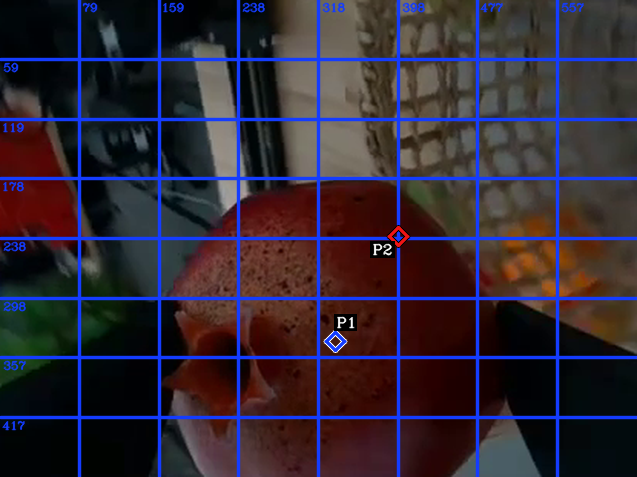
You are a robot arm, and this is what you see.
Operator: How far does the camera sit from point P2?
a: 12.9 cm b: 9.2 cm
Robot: b
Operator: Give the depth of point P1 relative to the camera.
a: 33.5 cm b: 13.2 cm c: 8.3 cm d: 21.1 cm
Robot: c
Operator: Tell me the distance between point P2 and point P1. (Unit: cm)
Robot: 2.3 cm
